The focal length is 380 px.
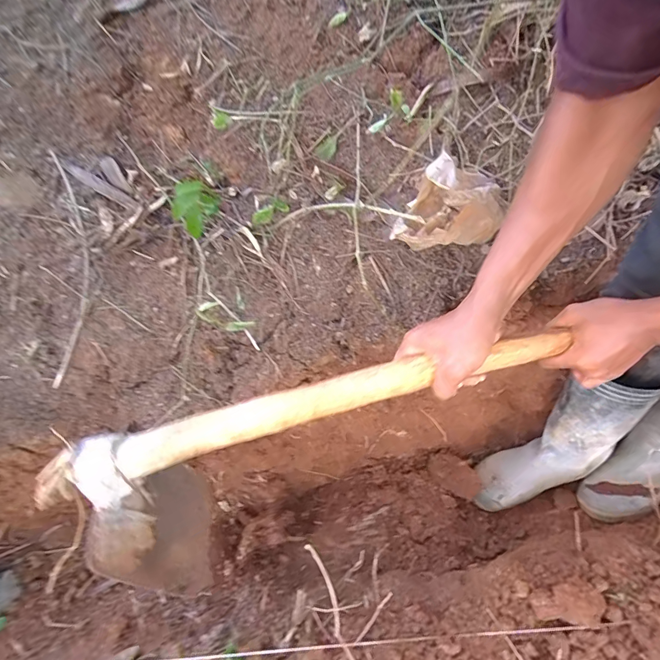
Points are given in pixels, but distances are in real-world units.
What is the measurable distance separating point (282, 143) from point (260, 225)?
0.454 ft

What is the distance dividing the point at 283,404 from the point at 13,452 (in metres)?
0.497

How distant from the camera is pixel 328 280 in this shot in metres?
0.596

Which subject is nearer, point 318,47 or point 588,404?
point 588,404

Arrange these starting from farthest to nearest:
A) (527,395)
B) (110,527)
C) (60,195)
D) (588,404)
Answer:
(527,395), (60,195), (588,404), (110,527)

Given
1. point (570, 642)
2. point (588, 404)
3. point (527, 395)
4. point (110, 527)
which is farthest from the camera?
point (527, 395)

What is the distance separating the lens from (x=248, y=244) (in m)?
0.578

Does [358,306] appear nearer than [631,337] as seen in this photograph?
No

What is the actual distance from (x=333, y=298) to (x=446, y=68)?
1.539ft

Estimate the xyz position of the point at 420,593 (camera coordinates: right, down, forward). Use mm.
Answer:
(132, 383, 547)

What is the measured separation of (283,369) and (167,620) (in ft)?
1.440

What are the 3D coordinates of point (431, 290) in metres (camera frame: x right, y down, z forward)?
(0.160, -0.062, 0.592)

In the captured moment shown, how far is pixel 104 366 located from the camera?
0.591 meters

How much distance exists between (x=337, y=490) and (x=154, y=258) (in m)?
0.539

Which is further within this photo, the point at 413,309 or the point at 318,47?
the point at 318,47

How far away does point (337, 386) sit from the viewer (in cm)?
41.1

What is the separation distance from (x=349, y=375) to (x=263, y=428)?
109 millimetres

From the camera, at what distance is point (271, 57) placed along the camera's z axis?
66.5cm

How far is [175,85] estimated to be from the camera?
630 mm

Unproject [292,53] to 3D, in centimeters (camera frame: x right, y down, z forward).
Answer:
(-6.8, -49.5, 67.2)

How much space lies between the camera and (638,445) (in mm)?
704

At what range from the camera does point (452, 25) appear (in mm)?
677

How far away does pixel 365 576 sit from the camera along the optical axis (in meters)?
0.626
